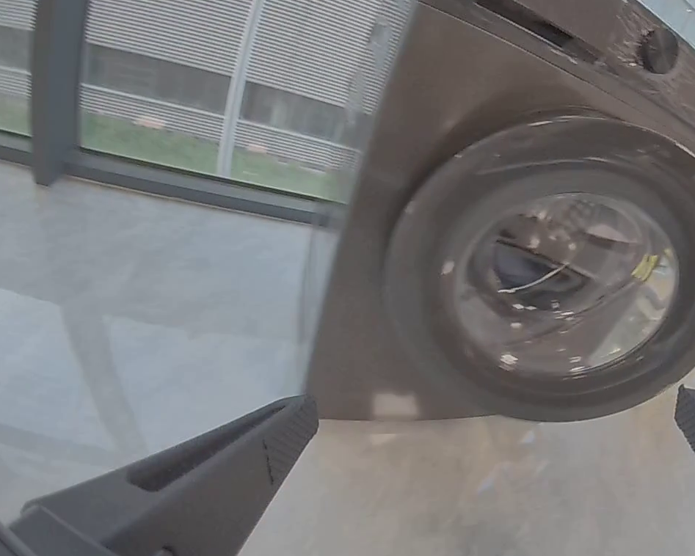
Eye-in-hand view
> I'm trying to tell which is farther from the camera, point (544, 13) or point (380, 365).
Point (380, 365).
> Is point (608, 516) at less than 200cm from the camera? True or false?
True.
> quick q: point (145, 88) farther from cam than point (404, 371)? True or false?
True.
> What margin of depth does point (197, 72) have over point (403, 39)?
About 68.3cm.
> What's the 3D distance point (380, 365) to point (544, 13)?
About 55.8cm.
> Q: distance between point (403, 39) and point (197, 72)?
About 90.2cm.
